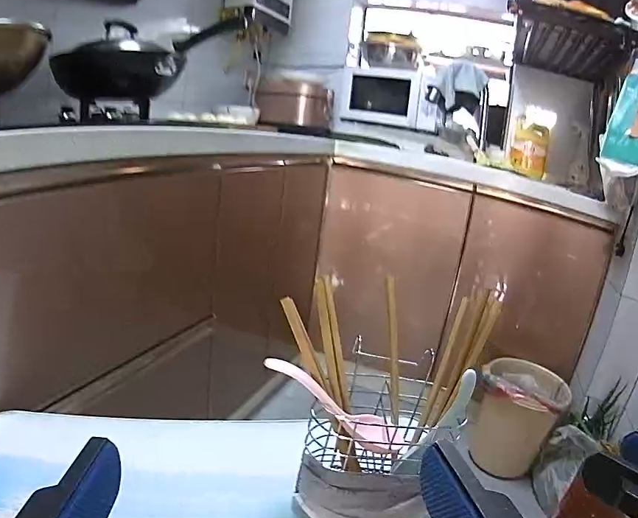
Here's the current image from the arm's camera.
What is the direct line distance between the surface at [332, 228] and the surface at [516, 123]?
893 mm.
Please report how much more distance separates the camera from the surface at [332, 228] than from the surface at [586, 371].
334 mm.
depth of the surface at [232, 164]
888 mm.
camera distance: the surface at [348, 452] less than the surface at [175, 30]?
Yep.
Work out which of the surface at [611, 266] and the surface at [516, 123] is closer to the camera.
The surface at [611, 266].
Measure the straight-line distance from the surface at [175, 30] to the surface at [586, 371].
1678 mm.
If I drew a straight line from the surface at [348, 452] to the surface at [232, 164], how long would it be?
649 mm.
